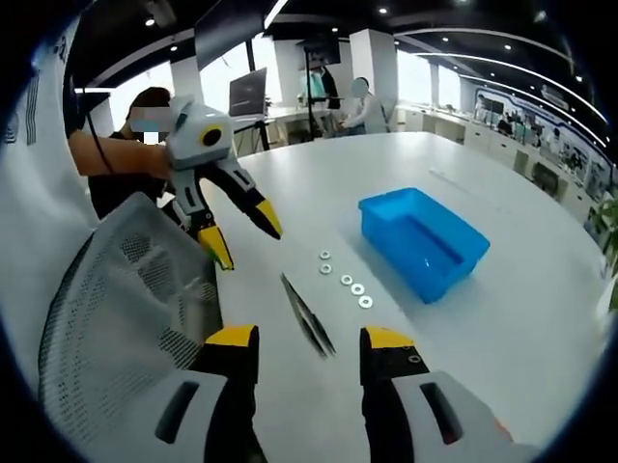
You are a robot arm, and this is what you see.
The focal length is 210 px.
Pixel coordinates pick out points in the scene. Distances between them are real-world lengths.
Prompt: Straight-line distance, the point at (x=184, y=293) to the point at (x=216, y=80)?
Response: 427.4 cm

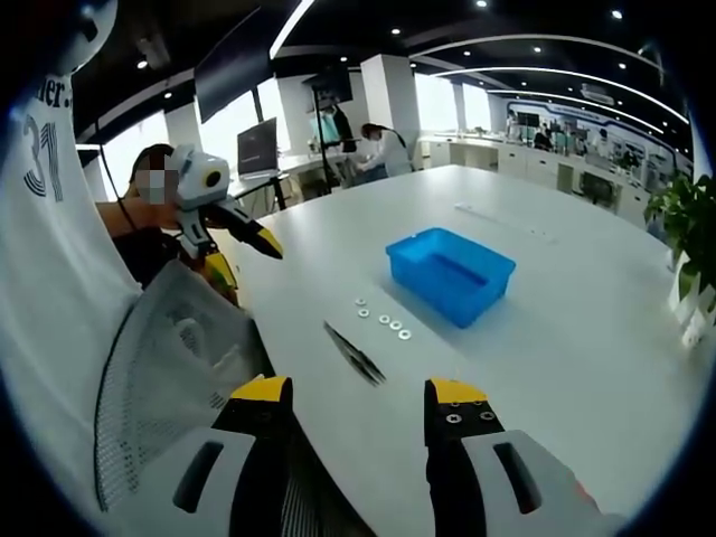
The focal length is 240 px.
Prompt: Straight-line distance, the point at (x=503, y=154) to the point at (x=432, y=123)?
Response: 263.8 cm

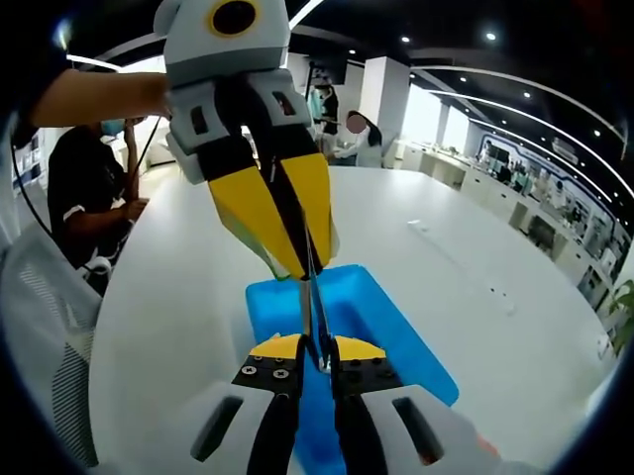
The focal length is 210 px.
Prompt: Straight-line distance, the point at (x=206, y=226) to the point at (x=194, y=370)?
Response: 26.2 cm

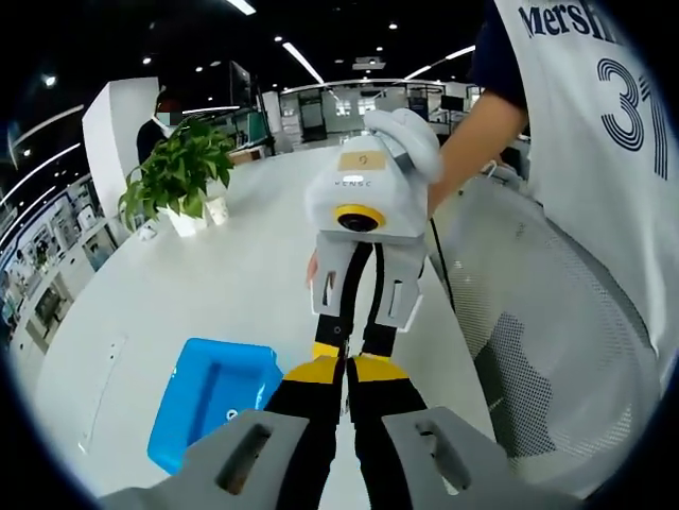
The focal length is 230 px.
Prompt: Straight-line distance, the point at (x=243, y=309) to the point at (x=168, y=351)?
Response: 15.1 cm

